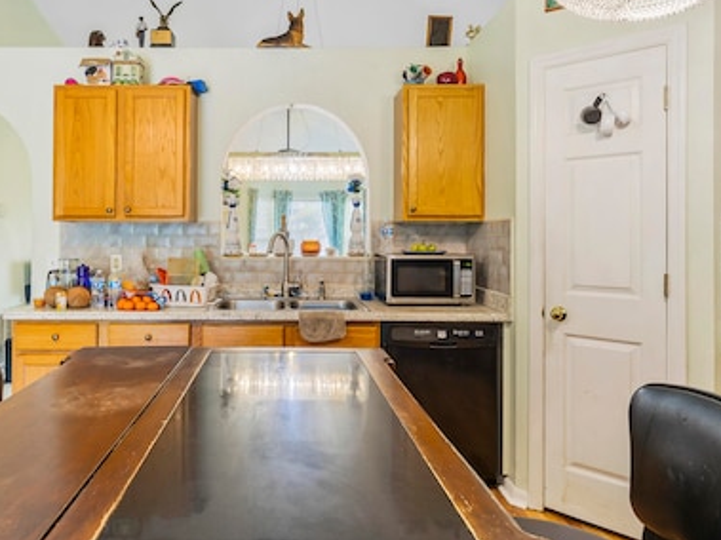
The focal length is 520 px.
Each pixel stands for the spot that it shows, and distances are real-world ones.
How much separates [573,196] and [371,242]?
4.17 ft

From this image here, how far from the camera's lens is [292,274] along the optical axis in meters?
3.60

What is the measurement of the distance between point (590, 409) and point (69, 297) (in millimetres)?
2866

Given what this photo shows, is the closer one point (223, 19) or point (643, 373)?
point (643, 373)

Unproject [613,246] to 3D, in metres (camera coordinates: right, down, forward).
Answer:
(1.18, -0.12, 2.80)

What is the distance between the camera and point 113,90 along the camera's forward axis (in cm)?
298

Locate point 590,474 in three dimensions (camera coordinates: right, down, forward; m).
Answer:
(1.10, 1.01, 2.88)

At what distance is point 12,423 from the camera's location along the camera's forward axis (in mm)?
1088

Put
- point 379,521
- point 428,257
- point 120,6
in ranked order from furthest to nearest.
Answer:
point 120,6, point 428,257, point 379,521

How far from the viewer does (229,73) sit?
11.2ft

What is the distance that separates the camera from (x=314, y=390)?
148cm

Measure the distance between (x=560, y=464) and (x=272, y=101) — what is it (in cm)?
272

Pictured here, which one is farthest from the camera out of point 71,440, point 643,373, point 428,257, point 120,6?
point 120,6

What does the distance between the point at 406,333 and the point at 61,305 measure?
78.8 inches

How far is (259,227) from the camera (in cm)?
369

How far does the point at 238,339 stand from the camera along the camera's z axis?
9.47ft

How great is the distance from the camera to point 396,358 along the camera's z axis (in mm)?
3003

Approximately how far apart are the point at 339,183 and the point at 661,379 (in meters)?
2.15

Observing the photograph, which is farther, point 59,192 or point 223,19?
point 223,19

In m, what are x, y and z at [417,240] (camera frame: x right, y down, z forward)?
(0.36, -0.21, 3.72)

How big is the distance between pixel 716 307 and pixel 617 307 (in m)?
0.36

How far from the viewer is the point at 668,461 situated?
1399 mm
